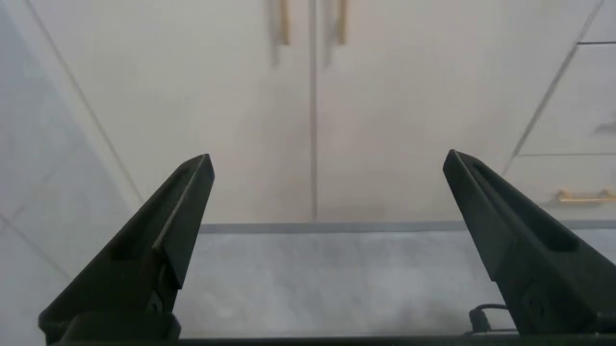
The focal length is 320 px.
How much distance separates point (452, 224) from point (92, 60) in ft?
2.69

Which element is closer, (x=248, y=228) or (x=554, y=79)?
(x=554, y=79)

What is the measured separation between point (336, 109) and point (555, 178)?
1.644 ft

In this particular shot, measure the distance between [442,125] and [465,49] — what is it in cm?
13.3

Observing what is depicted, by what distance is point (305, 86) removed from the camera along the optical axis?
48.8cm

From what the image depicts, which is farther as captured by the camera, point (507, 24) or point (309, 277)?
point (309, 277)

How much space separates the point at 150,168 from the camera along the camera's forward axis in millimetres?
601

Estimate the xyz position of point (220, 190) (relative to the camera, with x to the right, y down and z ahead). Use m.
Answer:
(-0.179, 0.028, 0.646)

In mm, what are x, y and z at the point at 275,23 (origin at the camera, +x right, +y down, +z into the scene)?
(-43, -210, 423)

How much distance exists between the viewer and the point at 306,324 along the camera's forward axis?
2.209 ft

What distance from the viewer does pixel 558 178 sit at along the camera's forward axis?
0.64 m

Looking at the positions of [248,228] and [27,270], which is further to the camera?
[248,228]

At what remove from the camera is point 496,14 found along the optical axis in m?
0.42

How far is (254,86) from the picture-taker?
1.597 ft

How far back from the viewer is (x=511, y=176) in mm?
642

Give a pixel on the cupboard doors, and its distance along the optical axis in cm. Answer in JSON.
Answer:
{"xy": [313, 96], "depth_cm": 50.0}

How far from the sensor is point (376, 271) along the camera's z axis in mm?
747

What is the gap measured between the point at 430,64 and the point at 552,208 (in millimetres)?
517
